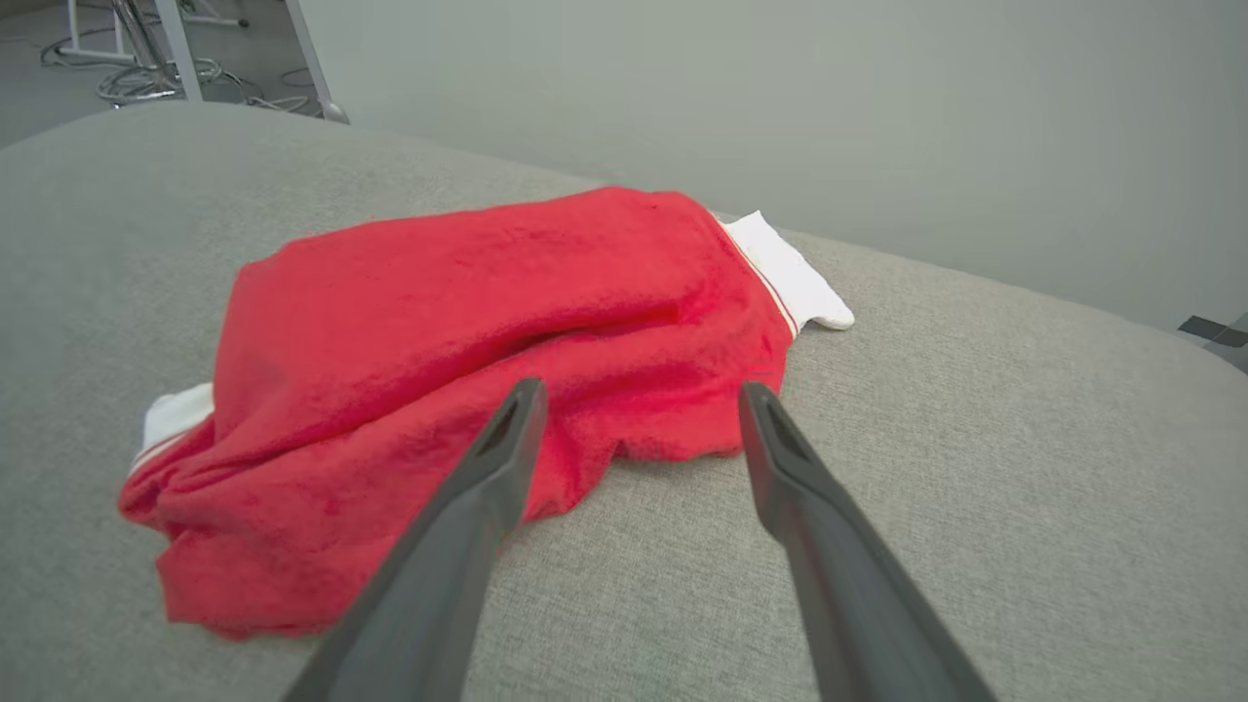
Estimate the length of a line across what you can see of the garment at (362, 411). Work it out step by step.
Real size ≈ 35.5 cm
Edge pixels: (123, 515), (775, 234)
Size in pixels = √((775 - 123)² + (515 - 234)²) = 710 px
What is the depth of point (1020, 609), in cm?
17.9
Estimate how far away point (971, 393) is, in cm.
25.5
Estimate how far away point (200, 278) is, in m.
0.265
